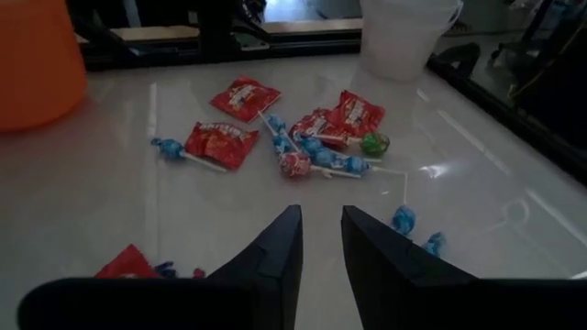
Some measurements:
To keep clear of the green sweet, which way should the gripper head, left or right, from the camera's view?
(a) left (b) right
(a) left
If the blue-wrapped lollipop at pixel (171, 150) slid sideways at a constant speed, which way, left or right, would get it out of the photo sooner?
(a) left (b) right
(a) left
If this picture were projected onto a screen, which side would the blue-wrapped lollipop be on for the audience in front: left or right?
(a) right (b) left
(b) left
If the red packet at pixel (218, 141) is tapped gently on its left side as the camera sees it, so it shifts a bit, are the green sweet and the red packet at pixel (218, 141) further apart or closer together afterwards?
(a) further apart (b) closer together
(b) closer together
